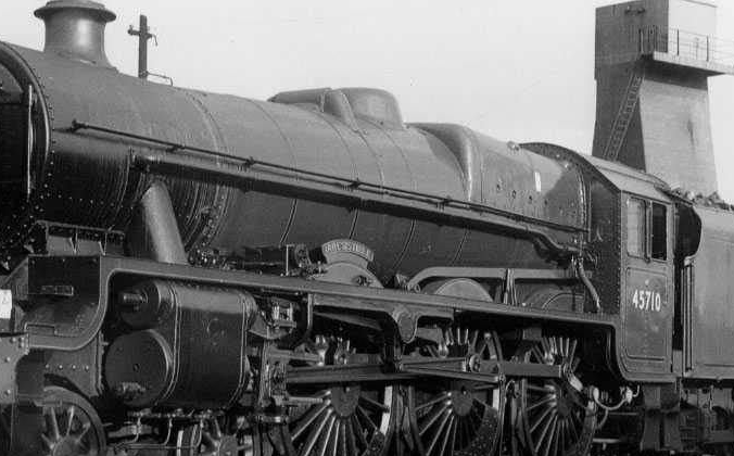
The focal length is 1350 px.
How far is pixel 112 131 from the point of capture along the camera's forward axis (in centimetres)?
967

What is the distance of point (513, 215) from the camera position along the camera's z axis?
1399 centimetres

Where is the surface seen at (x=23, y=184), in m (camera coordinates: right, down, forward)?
(-2.38, -0.31, 9.30)

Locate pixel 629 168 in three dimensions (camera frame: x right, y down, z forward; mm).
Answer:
(3319, -746, 17346)

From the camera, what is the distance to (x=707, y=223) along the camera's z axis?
1681cm

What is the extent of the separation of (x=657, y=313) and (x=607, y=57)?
4102cm

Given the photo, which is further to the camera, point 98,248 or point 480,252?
point 480,252

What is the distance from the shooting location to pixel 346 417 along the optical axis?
1157 cm

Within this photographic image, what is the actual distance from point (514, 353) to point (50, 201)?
20.1ft

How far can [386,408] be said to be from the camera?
1207 centimetres

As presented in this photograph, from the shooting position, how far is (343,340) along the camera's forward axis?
11.8 m

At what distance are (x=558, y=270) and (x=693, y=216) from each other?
2.59 metres

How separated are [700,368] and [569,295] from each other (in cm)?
256

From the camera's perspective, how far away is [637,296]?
50.5 ft

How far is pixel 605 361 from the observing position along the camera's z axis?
14.8 m

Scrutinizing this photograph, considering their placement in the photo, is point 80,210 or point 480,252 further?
point 480,252

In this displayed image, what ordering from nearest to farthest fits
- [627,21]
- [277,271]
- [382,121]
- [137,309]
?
[137,309] < [277,271] < [382,121] < [627,21]

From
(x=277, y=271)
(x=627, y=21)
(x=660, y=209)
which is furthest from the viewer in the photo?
(x=627, y=21)

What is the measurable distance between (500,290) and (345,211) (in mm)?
2844

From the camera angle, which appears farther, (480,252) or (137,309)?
(480,252)

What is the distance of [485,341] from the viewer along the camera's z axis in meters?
13.4

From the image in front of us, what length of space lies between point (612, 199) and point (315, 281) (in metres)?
5.53

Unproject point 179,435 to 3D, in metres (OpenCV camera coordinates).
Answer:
(-1.39, 1.55, 9.96)
